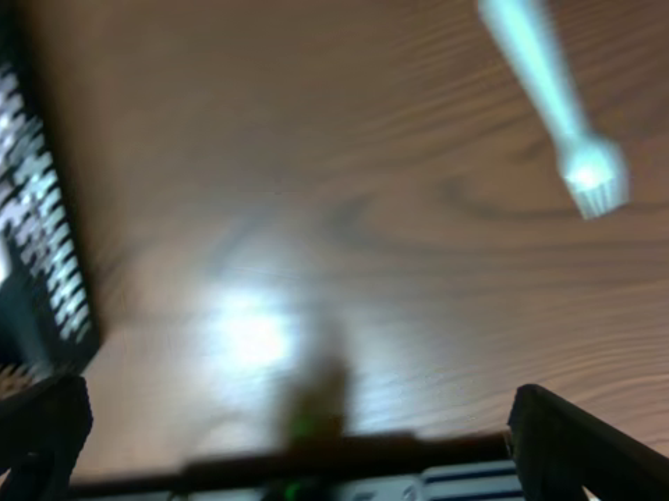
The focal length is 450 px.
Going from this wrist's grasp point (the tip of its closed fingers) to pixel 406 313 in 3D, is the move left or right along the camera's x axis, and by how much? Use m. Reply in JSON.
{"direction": "right", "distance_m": 0.059}

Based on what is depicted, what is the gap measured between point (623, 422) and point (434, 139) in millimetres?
249

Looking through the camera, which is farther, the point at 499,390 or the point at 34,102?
the point at 499,390

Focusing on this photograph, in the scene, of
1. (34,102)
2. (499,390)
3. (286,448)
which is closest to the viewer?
(34,102)

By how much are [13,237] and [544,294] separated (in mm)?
381

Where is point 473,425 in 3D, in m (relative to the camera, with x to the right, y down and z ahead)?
(0.104, 0.133, 0.352)

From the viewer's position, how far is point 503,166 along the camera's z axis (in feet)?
0.99

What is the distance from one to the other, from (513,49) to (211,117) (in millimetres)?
194

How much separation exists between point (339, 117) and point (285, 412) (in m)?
0.23

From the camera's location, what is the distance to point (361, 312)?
1.088 ft

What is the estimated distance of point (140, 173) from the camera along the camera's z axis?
310mm

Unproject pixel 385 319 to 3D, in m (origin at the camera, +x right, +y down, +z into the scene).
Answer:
(0.036, 0.050, 0.332)

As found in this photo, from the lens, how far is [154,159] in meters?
0.31

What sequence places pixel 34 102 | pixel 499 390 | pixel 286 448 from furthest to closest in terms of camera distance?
pixel 286 448 > pixel 499 390 > pixel 34 102

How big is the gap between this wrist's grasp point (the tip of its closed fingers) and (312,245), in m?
0.23

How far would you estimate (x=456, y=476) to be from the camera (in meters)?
0.34

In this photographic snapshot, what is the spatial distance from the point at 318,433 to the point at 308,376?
0.169 ft

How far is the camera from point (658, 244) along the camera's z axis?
0.31 meters

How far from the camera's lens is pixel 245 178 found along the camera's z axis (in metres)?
0.31

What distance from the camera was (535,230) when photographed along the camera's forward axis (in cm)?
31.1

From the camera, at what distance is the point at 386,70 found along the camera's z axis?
0.942 feet

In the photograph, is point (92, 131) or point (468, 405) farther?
point (468, 405)

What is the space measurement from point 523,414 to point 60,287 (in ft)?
1.09

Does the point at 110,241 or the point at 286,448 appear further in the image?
the point at 286,448

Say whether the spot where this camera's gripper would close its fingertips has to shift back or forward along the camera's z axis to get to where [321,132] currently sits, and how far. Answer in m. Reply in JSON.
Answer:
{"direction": "forward", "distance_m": 0.204}

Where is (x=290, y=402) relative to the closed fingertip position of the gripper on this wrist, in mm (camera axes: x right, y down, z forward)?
(-27, 86, 260)

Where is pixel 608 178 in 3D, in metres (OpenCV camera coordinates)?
(0.173, -0.046, 0.300)
